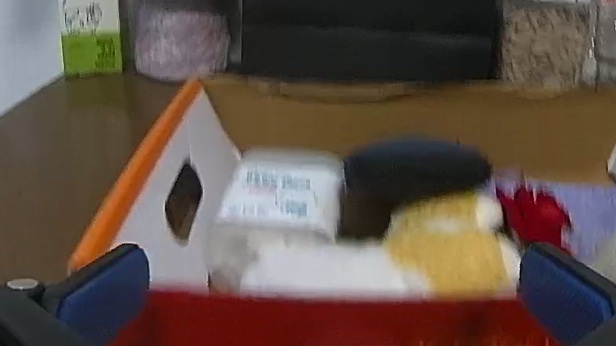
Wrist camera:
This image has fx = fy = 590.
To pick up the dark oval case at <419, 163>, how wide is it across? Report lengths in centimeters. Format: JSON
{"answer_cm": 3}
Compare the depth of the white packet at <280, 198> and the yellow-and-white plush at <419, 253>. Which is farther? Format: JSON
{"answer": "white packet"}
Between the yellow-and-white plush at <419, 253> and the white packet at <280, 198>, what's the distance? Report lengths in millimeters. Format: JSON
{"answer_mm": 93}
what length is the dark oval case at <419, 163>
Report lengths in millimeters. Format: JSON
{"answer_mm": 72}
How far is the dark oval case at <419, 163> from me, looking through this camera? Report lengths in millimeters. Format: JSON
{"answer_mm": 285}
